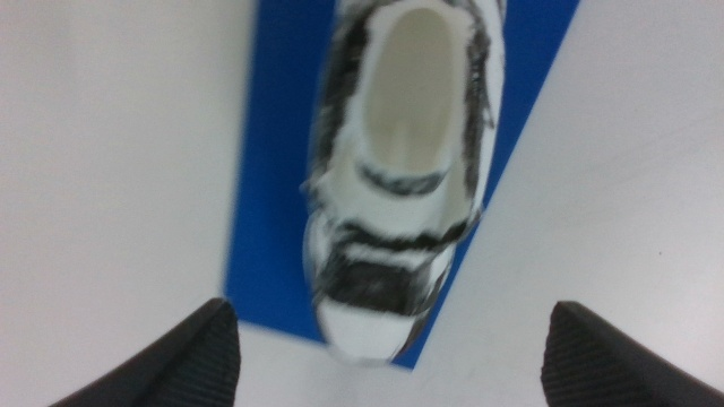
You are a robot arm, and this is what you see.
approach-axis distance from the gripper tips to the shoe at pixel (x=380, y=261) (inches): 1.9
